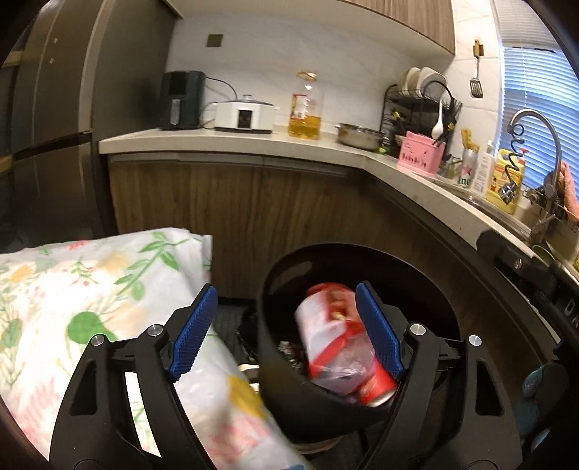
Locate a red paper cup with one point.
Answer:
(376,383)

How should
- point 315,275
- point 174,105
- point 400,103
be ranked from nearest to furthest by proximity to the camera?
point 315,275
point 174,105
point 400,103

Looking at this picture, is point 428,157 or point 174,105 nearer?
point 428,157

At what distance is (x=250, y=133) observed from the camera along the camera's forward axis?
32.41 inches

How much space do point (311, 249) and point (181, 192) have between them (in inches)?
23.92

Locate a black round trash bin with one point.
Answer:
(427, 275)

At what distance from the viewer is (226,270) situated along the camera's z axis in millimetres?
884

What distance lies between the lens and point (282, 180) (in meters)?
0.732

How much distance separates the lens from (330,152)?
0.680 metres

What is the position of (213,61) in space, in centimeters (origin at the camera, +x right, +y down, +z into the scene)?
(-41.0, -94.2, 90.8)

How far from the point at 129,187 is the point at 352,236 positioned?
34.59 inches

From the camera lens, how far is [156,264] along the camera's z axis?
0.314 meters

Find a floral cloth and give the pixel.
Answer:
(72, 289)

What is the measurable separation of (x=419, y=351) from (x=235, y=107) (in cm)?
95.1

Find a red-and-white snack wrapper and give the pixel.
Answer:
[333,336]

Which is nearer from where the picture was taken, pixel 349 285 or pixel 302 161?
pixel 349 285

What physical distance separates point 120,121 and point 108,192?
0.309 m

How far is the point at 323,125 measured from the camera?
115.2 cm

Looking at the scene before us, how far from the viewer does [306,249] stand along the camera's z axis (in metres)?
0.276

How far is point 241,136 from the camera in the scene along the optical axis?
678mm

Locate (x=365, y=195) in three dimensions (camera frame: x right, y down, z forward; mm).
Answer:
(275, -123, 736)
